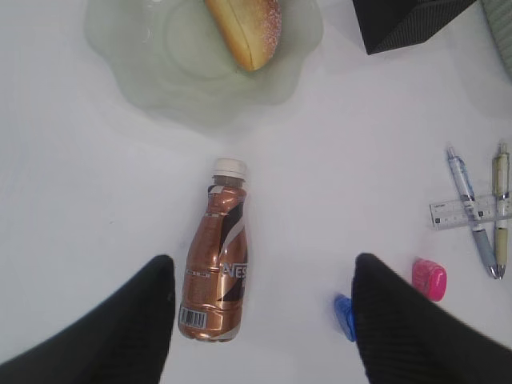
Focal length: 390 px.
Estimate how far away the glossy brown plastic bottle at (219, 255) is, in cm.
34.5
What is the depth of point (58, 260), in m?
0.388
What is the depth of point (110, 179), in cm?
40.0
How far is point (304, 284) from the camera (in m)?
0.410
